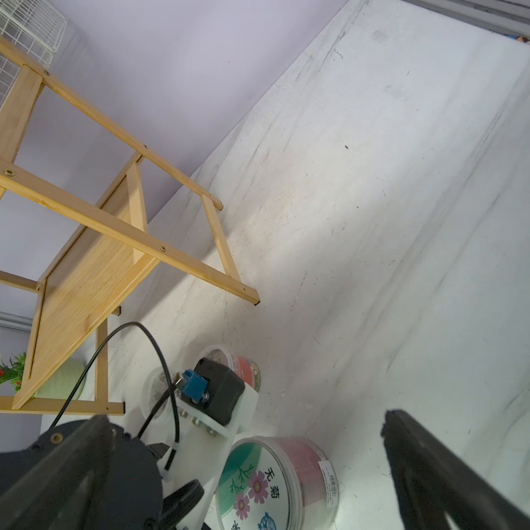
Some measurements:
forward reach from the jaw tips to the lid seen at column 251, row 494 - 80 millimeters
the white barcode sticker camera distance - 283 millimeters
wrist frame vert delta from the tool axis to the white barcode sticker - 219 millimeters down
